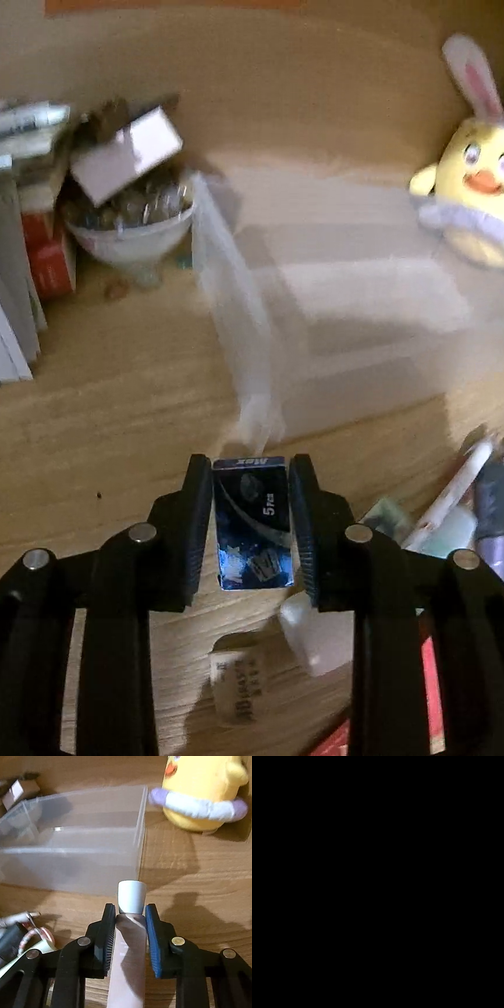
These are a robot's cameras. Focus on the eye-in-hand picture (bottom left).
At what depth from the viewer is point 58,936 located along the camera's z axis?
169 millimetres

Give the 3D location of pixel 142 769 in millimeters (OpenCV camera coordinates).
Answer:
(33, -235, 297)

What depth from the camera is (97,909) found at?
188 mm

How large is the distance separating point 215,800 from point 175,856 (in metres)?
0.097

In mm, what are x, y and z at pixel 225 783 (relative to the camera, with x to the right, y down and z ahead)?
(126, -122, 159)

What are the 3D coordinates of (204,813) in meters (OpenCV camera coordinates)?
(0.093, -0.079, 0.171)

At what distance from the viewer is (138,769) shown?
297 mm

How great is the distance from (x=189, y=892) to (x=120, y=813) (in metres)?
0.177

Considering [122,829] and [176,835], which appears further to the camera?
[122,829]

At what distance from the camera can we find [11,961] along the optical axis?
138mm

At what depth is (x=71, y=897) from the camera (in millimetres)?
204

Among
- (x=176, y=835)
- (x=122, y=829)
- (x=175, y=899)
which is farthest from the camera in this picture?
(x=122, y=829)

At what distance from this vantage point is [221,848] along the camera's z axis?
22.9 cm

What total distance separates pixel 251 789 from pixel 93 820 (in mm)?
283

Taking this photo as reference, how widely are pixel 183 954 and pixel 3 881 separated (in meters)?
0.279

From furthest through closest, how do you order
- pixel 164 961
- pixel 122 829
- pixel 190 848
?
pixel 122 829, pixel 190 848, pixel 164 961

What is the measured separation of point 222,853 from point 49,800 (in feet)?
1.016

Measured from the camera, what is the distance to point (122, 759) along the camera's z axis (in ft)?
0.932

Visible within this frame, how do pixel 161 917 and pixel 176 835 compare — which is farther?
pixel 176 835

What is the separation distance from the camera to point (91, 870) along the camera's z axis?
6.43 inches

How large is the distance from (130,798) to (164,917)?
19.2 cm

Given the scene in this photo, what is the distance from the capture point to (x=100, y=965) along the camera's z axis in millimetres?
69

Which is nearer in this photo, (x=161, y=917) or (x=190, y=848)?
(x=161, y=917)
